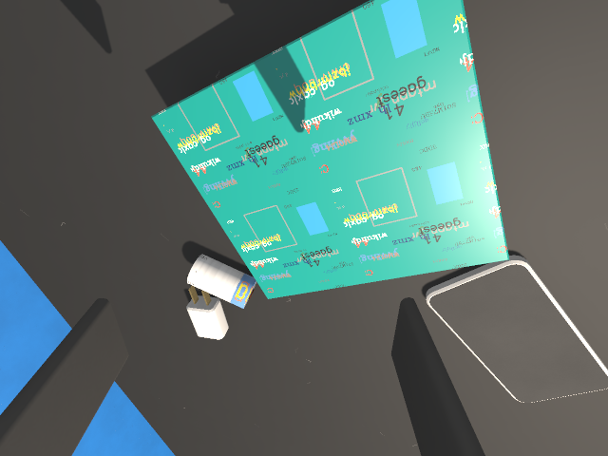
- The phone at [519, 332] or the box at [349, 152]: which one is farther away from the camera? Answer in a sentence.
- The phone is more distant.
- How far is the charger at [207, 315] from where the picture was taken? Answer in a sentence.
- Its depth is about 29.1 centimeters.
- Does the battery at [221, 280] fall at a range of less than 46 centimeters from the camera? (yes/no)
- yes
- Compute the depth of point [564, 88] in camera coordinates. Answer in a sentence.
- I'd estimate 15.4 centimeters.
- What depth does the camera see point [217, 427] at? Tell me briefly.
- Looks like 46.4 centimeters.
